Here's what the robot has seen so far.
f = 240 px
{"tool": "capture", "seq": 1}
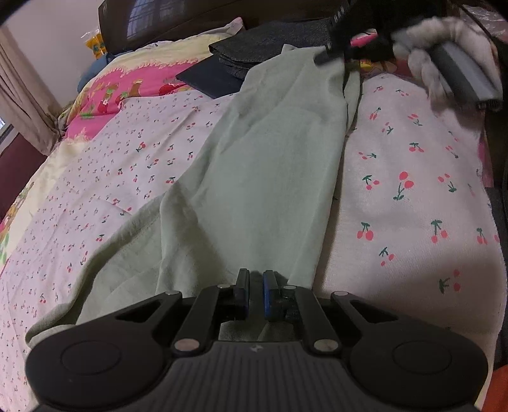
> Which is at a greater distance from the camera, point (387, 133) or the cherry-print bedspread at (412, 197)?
point (387, 133)
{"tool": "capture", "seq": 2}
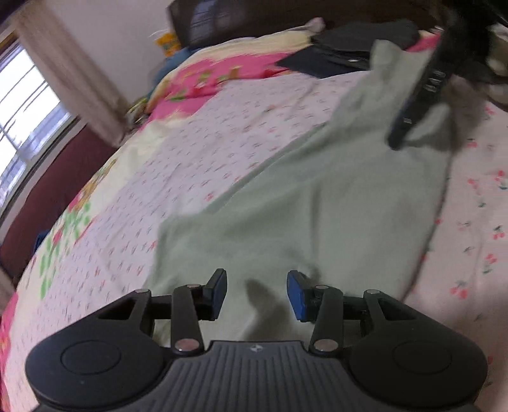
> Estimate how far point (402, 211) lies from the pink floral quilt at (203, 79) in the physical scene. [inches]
29.8
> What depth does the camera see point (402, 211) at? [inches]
6.4
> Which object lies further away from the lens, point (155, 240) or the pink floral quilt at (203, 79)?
pink floral quilt at (203, 79)
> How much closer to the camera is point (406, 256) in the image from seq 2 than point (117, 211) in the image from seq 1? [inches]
4.5
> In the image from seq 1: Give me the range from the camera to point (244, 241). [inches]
6.7
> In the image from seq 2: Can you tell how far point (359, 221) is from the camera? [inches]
6.9
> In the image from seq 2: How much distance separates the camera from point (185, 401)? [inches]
1.5
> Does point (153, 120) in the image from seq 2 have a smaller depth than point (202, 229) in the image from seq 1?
no
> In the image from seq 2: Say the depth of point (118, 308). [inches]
3.1
